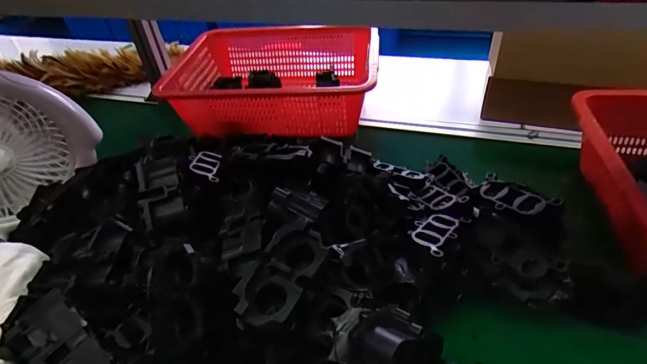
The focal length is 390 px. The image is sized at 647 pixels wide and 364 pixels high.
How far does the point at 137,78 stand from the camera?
37.25 inches

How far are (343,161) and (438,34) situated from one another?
39.9cm

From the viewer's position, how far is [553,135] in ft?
2.133

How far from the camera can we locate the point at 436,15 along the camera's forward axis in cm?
75.9

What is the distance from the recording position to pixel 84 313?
34.9 cm

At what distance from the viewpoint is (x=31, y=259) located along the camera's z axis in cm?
44.3

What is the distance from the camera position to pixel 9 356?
358 mm

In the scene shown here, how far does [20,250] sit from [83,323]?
17.9 cm

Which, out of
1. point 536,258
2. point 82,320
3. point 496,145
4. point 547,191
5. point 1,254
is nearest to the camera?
point 82,320

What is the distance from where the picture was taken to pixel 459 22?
0.734 meters

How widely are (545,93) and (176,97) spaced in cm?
64.1

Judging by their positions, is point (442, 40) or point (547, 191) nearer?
point (547, 191)

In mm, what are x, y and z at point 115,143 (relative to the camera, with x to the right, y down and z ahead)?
(-344, -63, 637)

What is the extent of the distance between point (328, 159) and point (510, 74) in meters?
0.367

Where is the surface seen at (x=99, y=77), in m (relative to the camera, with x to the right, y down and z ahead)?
(-0.543, -0.254, 0.937)

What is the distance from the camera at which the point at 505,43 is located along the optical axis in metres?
0.638

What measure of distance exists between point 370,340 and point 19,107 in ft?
2.096

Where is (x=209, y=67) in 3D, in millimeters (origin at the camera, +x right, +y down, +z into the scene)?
(-253, -254, 855)

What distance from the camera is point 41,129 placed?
640mm

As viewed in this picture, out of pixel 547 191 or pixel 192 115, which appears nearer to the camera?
pixel 547 191

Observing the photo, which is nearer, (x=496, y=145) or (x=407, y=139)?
(x=496, y=145)

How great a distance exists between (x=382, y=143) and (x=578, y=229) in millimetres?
364

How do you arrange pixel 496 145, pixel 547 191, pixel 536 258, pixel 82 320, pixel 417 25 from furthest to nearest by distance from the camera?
1. pixel 417 25
2. pixel 496 145
3. pixel 547 191
4. pixel 536 258
5. pixel 82 320
